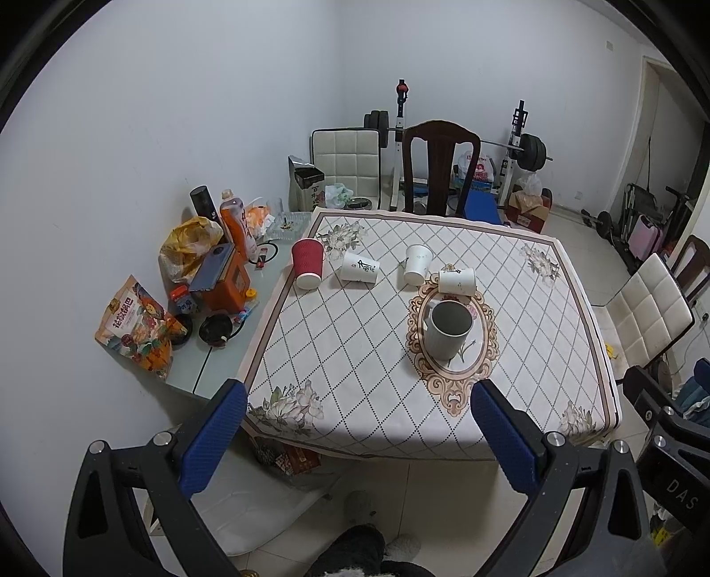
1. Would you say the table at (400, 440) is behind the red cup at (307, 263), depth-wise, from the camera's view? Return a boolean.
false
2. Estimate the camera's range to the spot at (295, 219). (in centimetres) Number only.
85.5
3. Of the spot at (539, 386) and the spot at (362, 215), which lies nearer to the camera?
spot at (539, 386)
